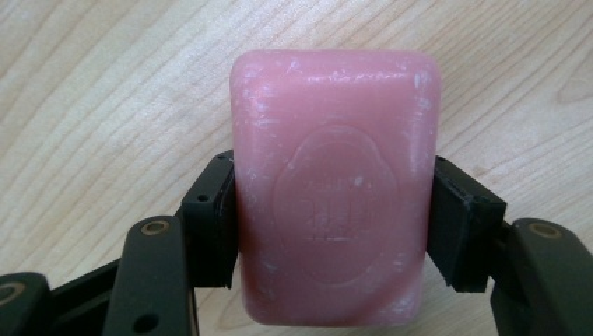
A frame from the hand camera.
**Question:** Let me know whether the surface at (441, 153) is farther from the camera than 0.059 m. Return a boolean.
**Answer:** true

**Question:** Pick the farther one: the surface at (266, 34) or the surface at (210, 210).
**Answer:** surface at (266, 34)

**Question:** What's the range from the camera to the surface at (417, 63), in metres? Leave out the unit.
**Answer:** 0.065

**Question:** Judging from the image, how far is the surface at (446, 79) from the surface at (210, 210), in metres? Leave out the unit.
**Answer:** 0.086

**Question:** Is the camera closer to the surface at (309, 170) than to the surface at (446, 79)? Return a boolean.
**Answer:** true

**Question:** What's the depth to the surface at (258, 188), in metres? Leave out the unit.
**Answer:** 0.068

**Question:** Distance of the surface at (441, 153) relative to the surface at (417, 63), in metres? Leave out the unit.
**Answer:** 0.051

